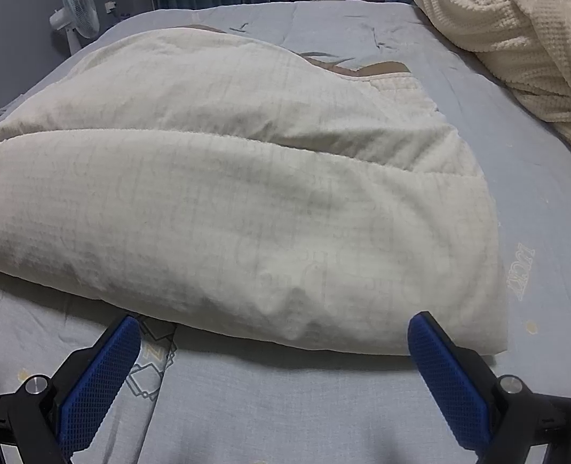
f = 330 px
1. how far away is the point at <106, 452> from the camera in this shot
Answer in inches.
About 5.9 inches.
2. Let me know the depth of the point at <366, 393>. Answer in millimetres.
About 183 millimetres.
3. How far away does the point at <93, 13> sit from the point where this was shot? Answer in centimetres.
About 133.9 centimetres.
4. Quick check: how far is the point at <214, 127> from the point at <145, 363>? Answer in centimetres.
About 16.2 centimetres.
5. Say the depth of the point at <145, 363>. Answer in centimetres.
About 19.5 centimetres.
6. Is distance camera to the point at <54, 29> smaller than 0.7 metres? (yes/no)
No.
